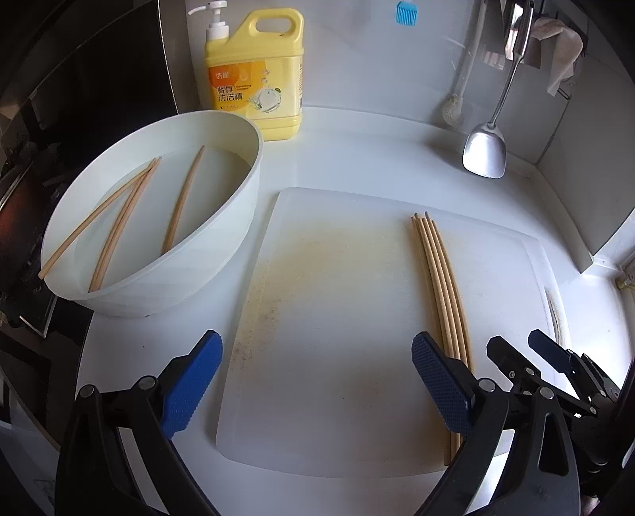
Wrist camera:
**Question:** Is pixel 341,106 less than 200 mm away from where the picture was taken?
[A] No
[B] Yes
**Answer:** A

**Question:** When you look at this picture and think about how far things are from the camera, which would you say is nearer, pixel 438,241 or pixel 278,149?
[A] pixel 278,149
[B] pixel 438,241
**Answer:** B

**Question:** From where this photo was taken, how far away is pixel 332,286?
[A] 439 mm
[B] 204 mm
**Answer:** B

**Question:** how far between pixel 419,125 and pixel 438,241
[A] 489 mm
[B] 272 mm
[C] 151 mm
[D] 84 mm
**Answer:** B

**Question:** Between pixel 332,312 and pixel 419,125, how much farther out is the latter?
[A] 333 mm
[B] 656 mm
[C] 169 mm
**Answer:** C

